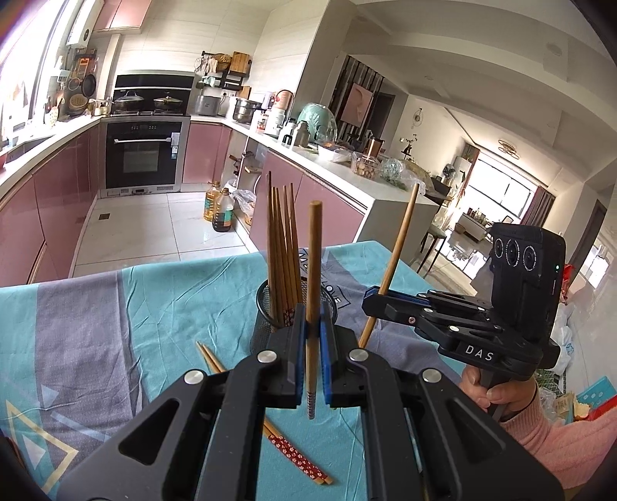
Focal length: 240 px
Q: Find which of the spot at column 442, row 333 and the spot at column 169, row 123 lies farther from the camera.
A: the spot at column 169, row 123
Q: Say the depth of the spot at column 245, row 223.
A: 5.5 feet
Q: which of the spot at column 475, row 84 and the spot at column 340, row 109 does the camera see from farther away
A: the spot at column 340, row 109
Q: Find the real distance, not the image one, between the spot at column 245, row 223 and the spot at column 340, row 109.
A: 8.5 feet
